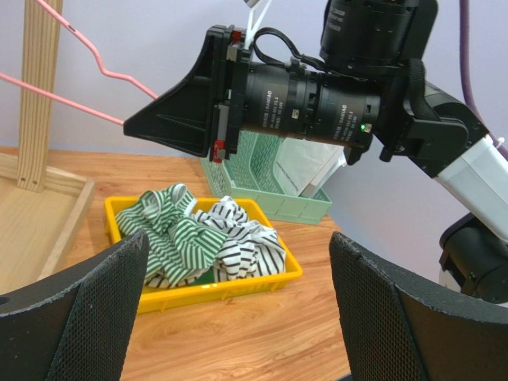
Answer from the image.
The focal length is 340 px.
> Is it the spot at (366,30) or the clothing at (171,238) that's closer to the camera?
The closer one is the spot at (366,30).
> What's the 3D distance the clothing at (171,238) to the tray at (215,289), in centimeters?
approx 12.1 centimeters
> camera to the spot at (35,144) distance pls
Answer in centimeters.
It's about 61.6 centimeters away.
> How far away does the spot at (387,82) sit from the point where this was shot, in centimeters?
Estimated at 26.7 centimeters.
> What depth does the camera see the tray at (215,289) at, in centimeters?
Close to 60.5 centimeters.
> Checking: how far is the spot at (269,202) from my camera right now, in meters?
0.914 meters or so.
